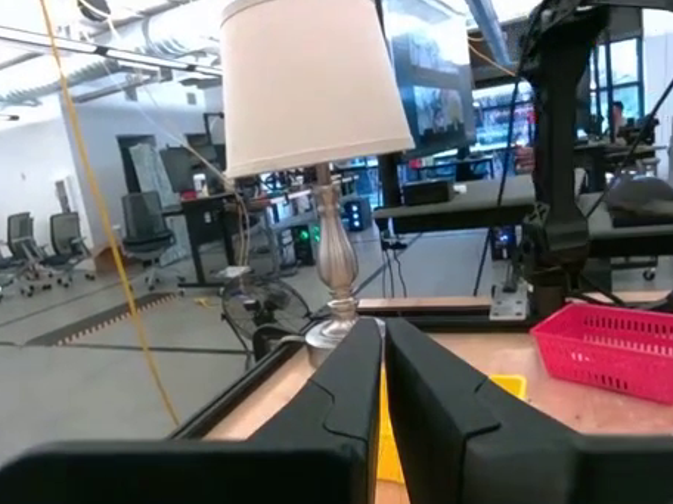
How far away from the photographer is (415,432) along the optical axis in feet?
0.255

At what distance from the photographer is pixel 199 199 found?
4.147 meters

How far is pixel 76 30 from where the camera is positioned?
4.353m

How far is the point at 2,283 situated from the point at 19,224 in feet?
2.154

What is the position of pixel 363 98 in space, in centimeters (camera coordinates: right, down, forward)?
(3.3, -18.7, 57.9)

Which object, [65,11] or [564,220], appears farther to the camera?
[65,11]

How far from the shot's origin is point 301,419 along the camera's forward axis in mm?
62

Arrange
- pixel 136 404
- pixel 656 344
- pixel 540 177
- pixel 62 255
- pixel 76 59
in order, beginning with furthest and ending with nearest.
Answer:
1. pixel 62 255
2. pixel 76 59
3. pixel 136 404
4. pixel 540 177
5. pixel 656 344

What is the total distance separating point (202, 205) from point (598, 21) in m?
3.925

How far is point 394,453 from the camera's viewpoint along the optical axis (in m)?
0.402

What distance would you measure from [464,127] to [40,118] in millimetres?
5226

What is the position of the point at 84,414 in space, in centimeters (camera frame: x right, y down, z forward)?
(-128.3, 83.1, 239.8)

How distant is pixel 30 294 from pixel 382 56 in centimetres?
582.5

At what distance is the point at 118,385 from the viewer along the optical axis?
8.820 feet

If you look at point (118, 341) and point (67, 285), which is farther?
point (67, 285)

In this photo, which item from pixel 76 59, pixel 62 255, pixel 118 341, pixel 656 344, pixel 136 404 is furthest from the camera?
pixel 62 255

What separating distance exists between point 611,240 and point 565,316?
41.0cm

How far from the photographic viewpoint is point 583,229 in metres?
0.640

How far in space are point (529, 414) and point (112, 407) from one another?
275.7 centimetres

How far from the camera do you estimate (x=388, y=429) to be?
41.6 centimetres

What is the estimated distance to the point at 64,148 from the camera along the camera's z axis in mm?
5199

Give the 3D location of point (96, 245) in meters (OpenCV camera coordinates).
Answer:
(-2.740, -0.076, 5.393)

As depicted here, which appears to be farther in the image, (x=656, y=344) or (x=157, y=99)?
(x=157, y=99)
